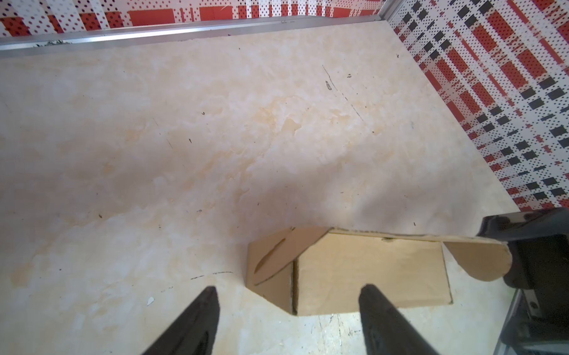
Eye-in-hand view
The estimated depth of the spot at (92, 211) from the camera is 24 cm.
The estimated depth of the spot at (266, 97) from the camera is 38 cm.
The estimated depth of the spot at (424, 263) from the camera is 18 cm.
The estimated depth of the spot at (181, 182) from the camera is 28 cm.
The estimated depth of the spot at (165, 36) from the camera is 35 cm.
